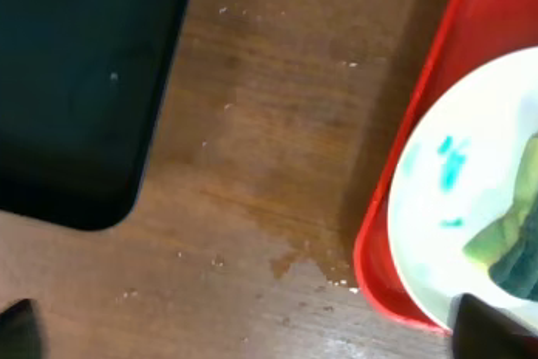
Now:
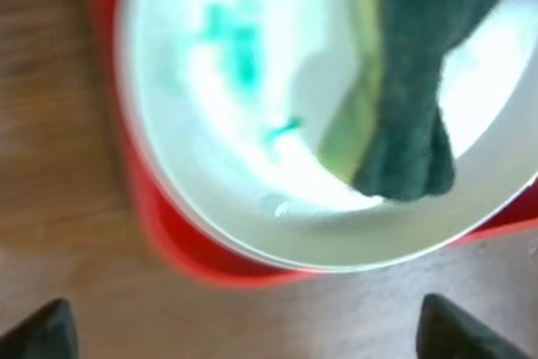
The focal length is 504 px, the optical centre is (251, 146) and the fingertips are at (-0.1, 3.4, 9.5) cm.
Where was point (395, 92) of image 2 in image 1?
[536, 224]
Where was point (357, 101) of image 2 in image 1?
[506, 223]
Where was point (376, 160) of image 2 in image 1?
[512, 259]
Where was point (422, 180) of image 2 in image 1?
[533, 285]
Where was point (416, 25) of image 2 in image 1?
out of view
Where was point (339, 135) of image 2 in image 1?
[486, 239]
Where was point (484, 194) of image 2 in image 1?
out of view
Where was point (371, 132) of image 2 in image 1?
[514, 242]
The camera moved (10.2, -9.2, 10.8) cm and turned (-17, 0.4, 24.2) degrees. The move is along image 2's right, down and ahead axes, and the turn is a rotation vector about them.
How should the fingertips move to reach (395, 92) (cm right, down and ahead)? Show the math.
In image 1: (536, 224)
Lens distortion: small
Without the rotation = (536, 224) rotated by (17, -0.4, -24.2) degrees = (516, -50)
Parallax in y = -50 − 92 = -142 px
Pixels from centre = -50 − 146 = -196 px
Depth = (focal length × move down − pixels from centre × move ahead) / parallax = (504 × (-9.2) − (-196) × 10.8) / (-142) = (-4636.8 − (-2116.8)) / (-142) = -2520 / (-142) = 17.7 cm
Right of the camera = (x − centre x) × depth / focal length = (395 − 251) × 17.7 / 504 = 5.1 cm
Down from the camera = (y − centre y) × depth / focal length = (92 − 146) × 17.7 / 504 = -1.9 cm
Offset = (right, down, depth) − fingertips = (5.1, -1.9, 17.7) − (-0.1, 3.4, 9.5) = (5.2, -5.3, 8.2) cm
Between the fingers? no
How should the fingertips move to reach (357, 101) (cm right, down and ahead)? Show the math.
In image 1: (506, 223)
Lens distortion: small
Without the rotation = (506, 223) rotated by (17, -0.4, -24.2) degrees = (487, -38)
Parallax in y = -38 − 101 = -139 px
Pixels from centre = -38 − 146 = -184 px
Depth = (focal length × move down − pixels from centre × move ahead) / parallax = (504 × (-9.2) − (-184) × 10.8) / (-139) = (-4636.8 − (-1987.2)) / (-139) = -2649.6 / (-139) = 19.1 cm
Right of the camera = (x − centre x) × depth / focal length = (357 − 251) × 19.1 / 504 = 4.0 cm
Down from the camera = (y − centre y) × depth / focal length = (101 − 146) × 19.1 / 504 = -1.7 cm
Offset = (right, down, depth) − fingertips = (4.0, -1.7, 19.1) − (-0.1, 3.4, 9.5) = (4.1, -5.1, 9.6) cm
Between the fingers? no
